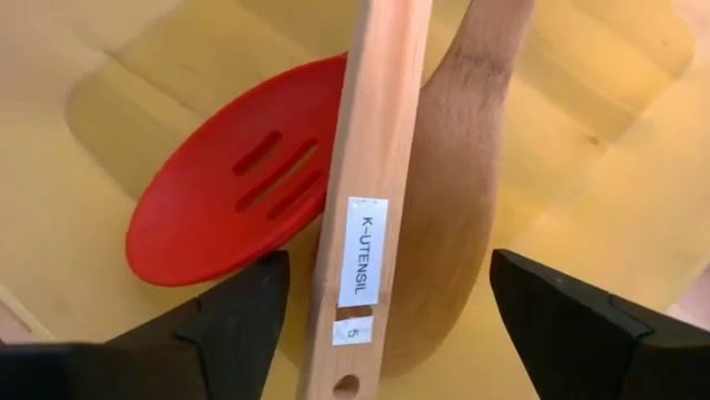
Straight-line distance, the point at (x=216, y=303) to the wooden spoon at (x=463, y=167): 8.5 cm.
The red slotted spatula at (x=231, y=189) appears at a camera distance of 11.9 cm.
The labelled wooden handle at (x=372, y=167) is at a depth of 9.5 cm.
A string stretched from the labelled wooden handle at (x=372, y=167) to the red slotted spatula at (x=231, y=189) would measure 5.1 cm.
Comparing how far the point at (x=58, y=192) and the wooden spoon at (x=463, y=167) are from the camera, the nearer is the wooden spoon at (x=463, y=167).
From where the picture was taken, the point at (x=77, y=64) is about 14.4 cm away.
